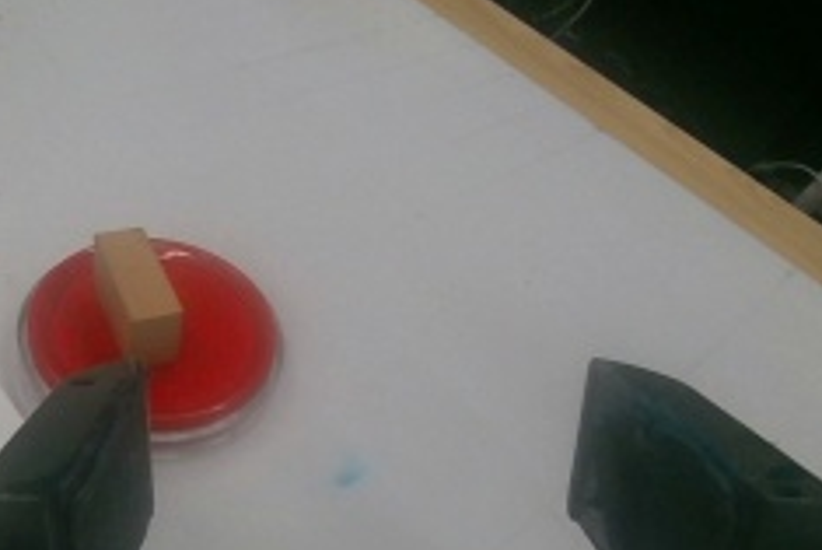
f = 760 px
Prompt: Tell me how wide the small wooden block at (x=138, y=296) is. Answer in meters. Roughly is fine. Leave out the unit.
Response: 0.02

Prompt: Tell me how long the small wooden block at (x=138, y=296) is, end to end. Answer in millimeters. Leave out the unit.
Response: 41

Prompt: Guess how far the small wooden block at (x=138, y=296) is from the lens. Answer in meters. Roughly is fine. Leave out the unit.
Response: 0.21

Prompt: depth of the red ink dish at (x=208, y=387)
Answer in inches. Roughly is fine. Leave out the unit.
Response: 9

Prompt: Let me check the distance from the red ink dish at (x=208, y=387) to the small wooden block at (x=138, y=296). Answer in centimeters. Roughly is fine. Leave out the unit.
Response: 3

